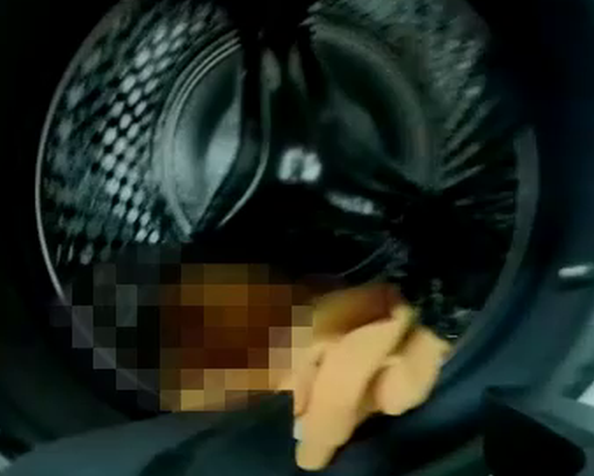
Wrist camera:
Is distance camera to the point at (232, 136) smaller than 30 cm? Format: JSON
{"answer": false}
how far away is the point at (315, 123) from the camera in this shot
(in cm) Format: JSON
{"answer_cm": 46.5}
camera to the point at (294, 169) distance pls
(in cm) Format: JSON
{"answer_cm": 50.5}
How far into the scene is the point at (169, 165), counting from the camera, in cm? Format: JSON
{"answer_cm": 45.6}
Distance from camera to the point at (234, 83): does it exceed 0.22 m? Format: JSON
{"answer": true}
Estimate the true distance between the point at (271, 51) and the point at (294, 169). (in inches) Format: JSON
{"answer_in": 8.1}
